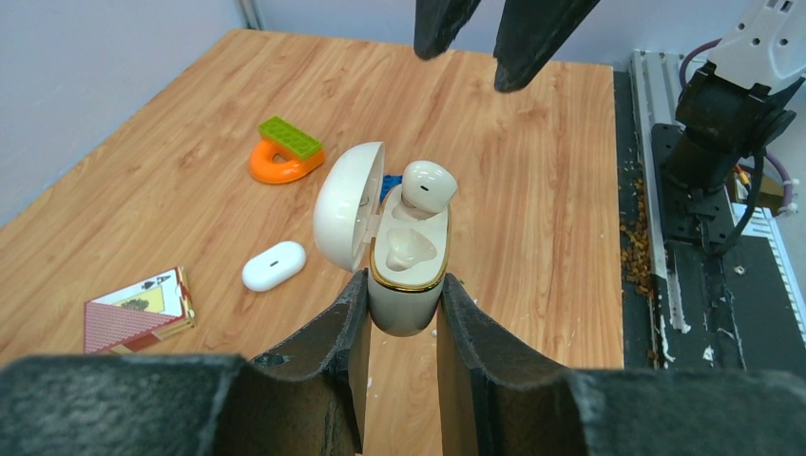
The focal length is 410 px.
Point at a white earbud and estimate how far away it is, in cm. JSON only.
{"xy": [429, 182], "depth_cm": 12.6}
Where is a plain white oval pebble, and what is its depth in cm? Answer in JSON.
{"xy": [278, 263], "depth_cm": 41.5}
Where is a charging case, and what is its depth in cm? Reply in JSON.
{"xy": [410, 244], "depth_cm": 12.0}
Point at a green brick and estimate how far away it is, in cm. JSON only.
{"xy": [276, 128], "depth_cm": 53.9}
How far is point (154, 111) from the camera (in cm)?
63.3
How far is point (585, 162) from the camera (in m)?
0.52
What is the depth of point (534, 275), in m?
0.42
